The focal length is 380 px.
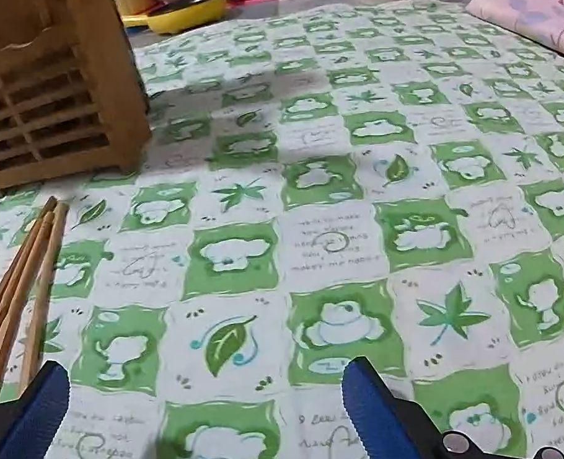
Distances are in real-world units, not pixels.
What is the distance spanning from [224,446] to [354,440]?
1.74 inches

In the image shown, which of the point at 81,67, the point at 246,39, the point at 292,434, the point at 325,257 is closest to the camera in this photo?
the point at 292,434

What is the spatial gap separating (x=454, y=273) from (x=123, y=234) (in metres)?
0.173

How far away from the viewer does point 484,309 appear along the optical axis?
5.54 inches

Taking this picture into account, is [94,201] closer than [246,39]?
Yes

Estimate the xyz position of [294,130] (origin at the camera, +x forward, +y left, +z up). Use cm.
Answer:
(25.8, -1.0, 6.8)

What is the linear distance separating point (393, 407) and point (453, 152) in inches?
7.06

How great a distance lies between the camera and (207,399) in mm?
127

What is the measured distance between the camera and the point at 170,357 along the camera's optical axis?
0.467 ft

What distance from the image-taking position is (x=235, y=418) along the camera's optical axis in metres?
0.121

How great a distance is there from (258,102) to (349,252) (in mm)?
178

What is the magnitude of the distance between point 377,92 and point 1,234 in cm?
30.6

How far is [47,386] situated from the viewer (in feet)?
0.275

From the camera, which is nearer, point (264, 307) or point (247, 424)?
point (247, 424)

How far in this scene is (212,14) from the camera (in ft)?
1.963

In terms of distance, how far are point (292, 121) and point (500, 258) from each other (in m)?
0.169

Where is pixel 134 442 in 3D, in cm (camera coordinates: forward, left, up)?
(11.5, 5.1, -7.8)

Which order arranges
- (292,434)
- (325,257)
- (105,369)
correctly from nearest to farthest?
(292,434) → (105,369) → (325,257)

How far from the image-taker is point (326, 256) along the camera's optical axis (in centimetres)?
17.2

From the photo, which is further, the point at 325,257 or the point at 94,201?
the point at 94,201

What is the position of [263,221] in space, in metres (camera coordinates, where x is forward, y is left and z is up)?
(0.194, 0.010, 0.004)

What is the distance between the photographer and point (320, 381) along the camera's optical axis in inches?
5.08

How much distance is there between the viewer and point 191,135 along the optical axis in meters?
0.275
